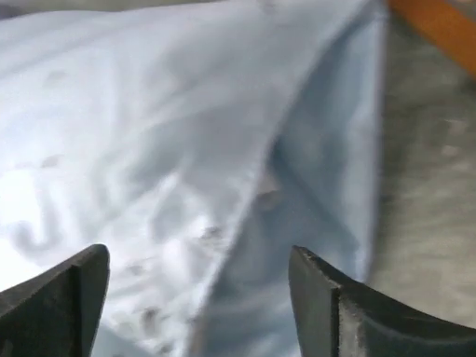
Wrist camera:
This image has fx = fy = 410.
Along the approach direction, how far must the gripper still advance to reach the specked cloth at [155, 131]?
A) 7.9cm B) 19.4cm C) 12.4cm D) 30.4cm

A

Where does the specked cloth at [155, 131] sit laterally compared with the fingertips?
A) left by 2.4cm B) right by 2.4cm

A

